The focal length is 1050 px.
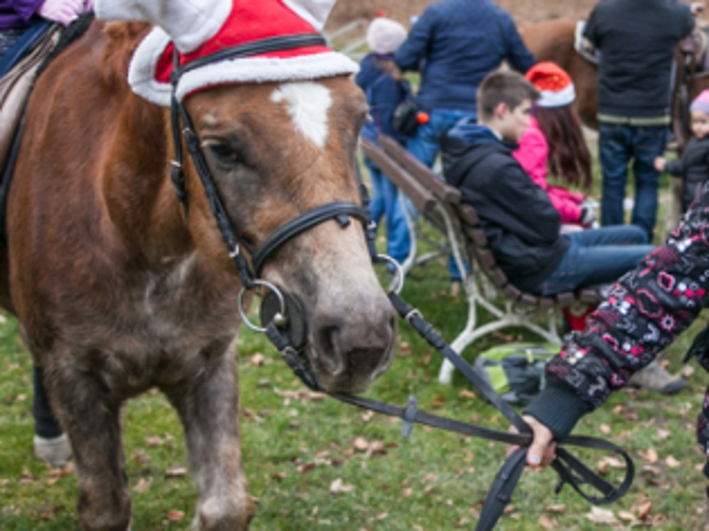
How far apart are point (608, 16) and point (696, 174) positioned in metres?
1.68

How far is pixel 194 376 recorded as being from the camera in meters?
3.54

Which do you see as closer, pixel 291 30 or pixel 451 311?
pixel 291 30

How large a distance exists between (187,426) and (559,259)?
274cm

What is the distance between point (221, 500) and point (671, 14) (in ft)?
19.3

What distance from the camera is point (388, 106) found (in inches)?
337

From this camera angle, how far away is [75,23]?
3865 millimetres

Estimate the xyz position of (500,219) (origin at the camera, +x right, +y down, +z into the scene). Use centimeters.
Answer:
(81, -25, 573)

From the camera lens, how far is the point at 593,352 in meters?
2.22

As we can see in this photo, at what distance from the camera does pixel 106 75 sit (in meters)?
3.30

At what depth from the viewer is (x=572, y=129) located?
342 inches

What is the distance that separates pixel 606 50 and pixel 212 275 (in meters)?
5.55

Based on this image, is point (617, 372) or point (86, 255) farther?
point (86, 255)

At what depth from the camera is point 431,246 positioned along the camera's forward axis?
882 cm

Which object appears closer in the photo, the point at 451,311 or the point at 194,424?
the point at 194,424

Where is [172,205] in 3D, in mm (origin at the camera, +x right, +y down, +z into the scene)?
(-479, -163, 3028)

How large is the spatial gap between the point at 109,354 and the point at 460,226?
304cm

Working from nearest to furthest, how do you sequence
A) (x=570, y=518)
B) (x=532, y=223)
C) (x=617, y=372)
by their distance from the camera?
(x=617, y=372)
(x=570, y=518)
(x=532, y=223)

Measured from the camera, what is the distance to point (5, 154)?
148 inches

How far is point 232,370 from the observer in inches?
145

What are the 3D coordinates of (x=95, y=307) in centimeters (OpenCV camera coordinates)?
(-73, 12, 328)

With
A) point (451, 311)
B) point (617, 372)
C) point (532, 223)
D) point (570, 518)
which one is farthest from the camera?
point (451, 311)

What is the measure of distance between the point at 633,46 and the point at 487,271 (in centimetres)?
297
